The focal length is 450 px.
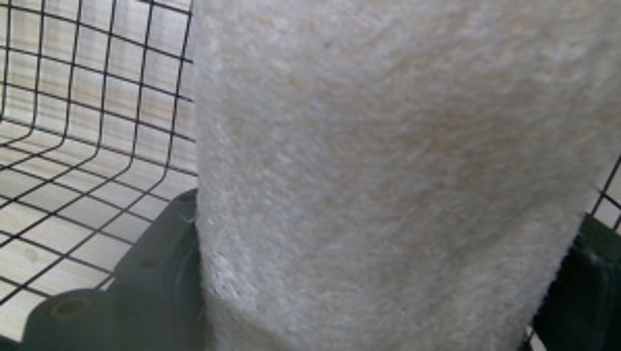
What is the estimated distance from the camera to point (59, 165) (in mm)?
170

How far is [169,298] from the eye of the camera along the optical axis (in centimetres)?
7.0

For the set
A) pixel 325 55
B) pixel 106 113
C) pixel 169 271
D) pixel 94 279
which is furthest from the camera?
pixel 94 279

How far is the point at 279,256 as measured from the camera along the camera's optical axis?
0.198ft

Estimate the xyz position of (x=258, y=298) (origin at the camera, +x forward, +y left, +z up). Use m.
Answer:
(0.065, 0.007, -0.018)

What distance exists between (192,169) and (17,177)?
0.074 meters

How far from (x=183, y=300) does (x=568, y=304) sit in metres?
0.066

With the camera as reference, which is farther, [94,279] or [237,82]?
[94,279]

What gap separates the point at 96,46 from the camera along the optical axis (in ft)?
0.509

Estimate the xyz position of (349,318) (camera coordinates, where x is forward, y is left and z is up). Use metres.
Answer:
(0.062, -0.006, -0.020)

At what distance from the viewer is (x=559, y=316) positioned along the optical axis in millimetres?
80

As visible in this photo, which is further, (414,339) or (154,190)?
(154,190)

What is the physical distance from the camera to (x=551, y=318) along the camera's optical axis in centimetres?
8.2

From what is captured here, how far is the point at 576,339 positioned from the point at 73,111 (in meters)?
0.165

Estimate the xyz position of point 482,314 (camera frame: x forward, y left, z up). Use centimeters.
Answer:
(6.3, -2.5, -2.0)

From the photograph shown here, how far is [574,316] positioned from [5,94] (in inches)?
7.48

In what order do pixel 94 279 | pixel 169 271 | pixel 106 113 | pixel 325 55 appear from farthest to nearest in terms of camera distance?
pixel 94 279 → pixel 106 113 → pixel 169 271 → pixel 325 55

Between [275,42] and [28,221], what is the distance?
17.4cm

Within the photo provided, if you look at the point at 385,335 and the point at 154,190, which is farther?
the point at 154,190

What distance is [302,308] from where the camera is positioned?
0.063 m

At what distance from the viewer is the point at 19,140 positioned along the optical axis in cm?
17.0

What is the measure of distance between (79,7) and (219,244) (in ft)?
0.410

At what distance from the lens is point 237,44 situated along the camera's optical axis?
1.99 inches
